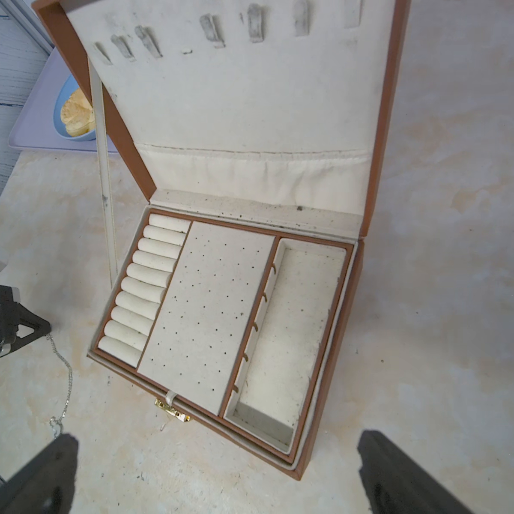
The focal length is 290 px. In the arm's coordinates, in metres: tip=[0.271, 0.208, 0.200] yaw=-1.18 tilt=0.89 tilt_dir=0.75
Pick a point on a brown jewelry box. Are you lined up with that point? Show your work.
Brown jewelry box: pixel (383, 133)
Spot straight below the gripper: (291, 410)
Offset right in the image ≈ 0.077 m
Offset up in the image ≈ 0.141 m
Image right, in the arm's axes = (cos(yaw), sin(yaw)) = (cos(-1.18), sin(-1.18)) = (0.381, -0.925)
Image up, in the arm's axes = (-sin(yaw), cos(yaw)) = (0.925, 0.381)
Move = offset right * image right + offset up * image up = 0.077 * (0.381, -0.925) + 0.141 * (0.925, 0.381) = (0.160, -0.018) m
Goal = tip + move = (0.271, 0.208) + (0.160, -0.018) = (0.431, 0.190) m
Length of the move = sqrt(0.160^2 + (-0.018)^2) = 0.161 m
Lined up (within 0.02 m)? 0.161 >= 0.02, so no
